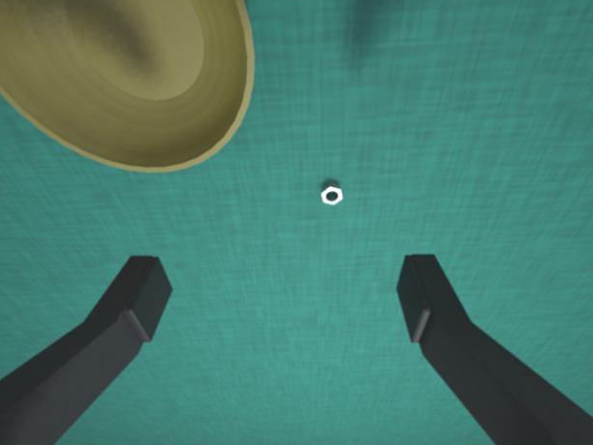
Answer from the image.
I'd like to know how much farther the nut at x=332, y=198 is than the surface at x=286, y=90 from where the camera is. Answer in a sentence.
My estimate is 4.3 centimeters.
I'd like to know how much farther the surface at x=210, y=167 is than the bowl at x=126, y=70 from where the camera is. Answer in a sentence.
My estimate is 4.1 centimeters.
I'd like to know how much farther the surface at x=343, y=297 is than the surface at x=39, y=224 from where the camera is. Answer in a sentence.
My estimate is 5.7 centimeters.
